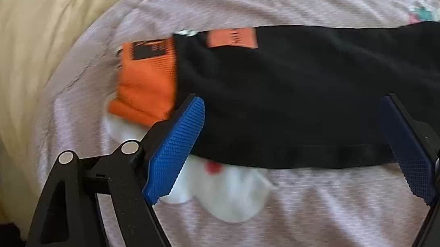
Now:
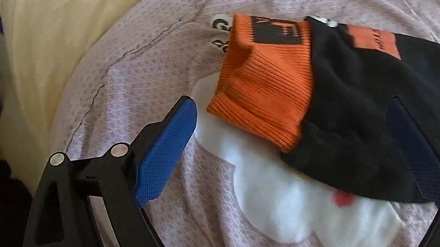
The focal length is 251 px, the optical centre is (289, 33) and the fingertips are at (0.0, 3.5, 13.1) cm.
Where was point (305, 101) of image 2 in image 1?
[170, 95]
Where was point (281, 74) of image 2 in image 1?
[151, 79]
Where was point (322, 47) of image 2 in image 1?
[183, 53]
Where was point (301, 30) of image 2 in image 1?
[167, 44]
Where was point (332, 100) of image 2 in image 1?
[191, 91]
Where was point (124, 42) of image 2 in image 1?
[63, 80]
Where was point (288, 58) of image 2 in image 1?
[157, 66]
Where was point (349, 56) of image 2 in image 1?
[205, 55]
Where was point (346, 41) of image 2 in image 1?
[203, 44]
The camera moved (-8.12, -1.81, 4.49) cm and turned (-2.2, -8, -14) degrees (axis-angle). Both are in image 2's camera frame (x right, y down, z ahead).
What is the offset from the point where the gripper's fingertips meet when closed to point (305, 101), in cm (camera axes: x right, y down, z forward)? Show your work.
Same point in image 1: (170, 95)
Lens distortion: too large to triangulate
Estimated depth: about 13.6 cm
Right of the camera = (x - centre x) * depth / focal length = (305 - 289) * 13.6 / 251 = 0.9 cm
Down from the camera = (y - centre y) * depth / focal length = (101 - 33) * 13.6 / 251 = 3.7 cm
From the fingertips = (right, down, depth) - fingertips = (0.9, 3.7, 13.6) - (0.0, 3.5, 13.1) = (0.9, 0.2, 0.5) cm
Between the fingers? yes
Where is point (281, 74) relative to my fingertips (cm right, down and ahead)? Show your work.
Same point in image 1: (151, 79)
Lens distortion: too large to triangulate
Estimated depth: about 13.3 cm
Right of the camera = (x - centre x) * depth / focal length = (281 - 289) * 13.3 / 251 = -0.4 cm
Down from the camera = (y - centre y) * depth / focal length = (74 - 33) * 13.3 / 251 = 2.2 cm
From the fingertips = (right, down, depth) - fingertips = (-0.4, 2.2, 13.3) - (0.0, 3.5, 13.1) = (-0.4, -1.3, 0.2) cm
Between the fingers? maybe
